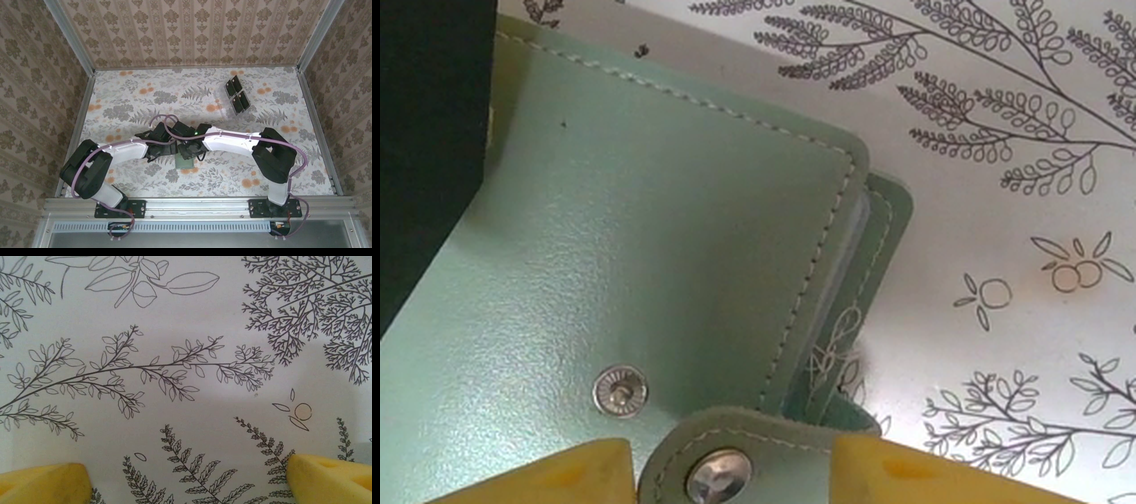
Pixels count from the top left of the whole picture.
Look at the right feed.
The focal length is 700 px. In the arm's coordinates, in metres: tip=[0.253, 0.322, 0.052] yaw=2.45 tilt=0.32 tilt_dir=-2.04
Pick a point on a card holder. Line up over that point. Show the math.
Card holder: pixel (664, 256)
Where the gripper would land: (734, 446)
Offset right in the image ≈ -0.011 m
Offset up in the image ≈ 0.024 m
Image right, in the arm's axes = (cos(yaw), sin(yaw)) = (cos(2.45), sin(2.45)) = (-0.770, 0.638)
Image up, in the arm's axes = (-sin(yaw), cos(yaw)) = (-0.638, -0.770)
Move = offset right * image right + offset up * image up = -0.011 * (-0.770, 0.638) + 0.024 * (-0.638, -0.770) = (-0.007, -0.025) m
Target = tip + move = (0.253, 0.322) + (-0.007, -0.025) = (0.246, 0.297) m
Length of the move = sqrt((-0.007)^2 + (-0.025)^2) = 0.026 m
Already lined up (within 0.02 m)? 0.026 >= 0.02, so no
